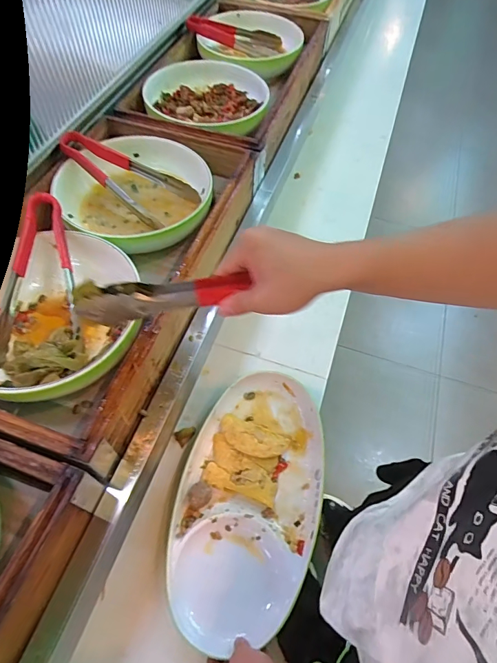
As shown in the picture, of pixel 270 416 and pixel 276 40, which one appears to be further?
pixel 276 40

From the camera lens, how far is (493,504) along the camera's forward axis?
27.7 centimetres

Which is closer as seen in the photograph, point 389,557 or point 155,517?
point 389,557

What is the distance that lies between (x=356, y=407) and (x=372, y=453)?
0.602 feet

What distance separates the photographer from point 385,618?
12.08 inches

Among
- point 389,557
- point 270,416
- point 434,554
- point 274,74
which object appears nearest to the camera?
point 434,554

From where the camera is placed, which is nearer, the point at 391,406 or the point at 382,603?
the point at 382,603

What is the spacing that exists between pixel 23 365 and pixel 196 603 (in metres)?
0.36

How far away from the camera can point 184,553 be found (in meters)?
0.52

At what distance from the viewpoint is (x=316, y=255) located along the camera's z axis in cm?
34.5

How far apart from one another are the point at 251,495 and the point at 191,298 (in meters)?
0.32

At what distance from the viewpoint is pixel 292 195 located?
0.89 metres

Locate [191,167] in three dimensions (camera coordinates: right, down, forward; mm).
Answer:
(-97, -279, 684)

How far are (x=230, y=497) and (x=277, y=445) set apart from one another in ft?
0.33

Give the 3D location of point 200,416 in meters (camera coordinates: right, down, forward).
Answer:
(-0.077, 0.137, 0.648)

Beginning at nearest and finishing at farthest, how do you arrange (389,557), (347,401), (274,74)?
(389,557), (274,74), (347,401)

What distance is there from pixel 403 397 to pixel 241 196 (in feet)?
3.70

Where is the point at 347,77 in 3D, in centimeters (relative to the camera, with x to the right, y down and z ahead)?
(29.3, -74.7, 118.1)

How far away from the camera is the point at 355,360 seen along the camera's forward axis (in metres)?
1.54

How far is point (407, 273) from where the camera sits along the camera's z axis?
13.68 inches

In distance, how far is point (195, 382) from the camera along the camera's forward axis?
671mm

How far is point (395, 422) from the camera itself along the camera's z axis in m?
1.46

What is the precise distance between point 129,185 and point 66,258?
8.75 inches
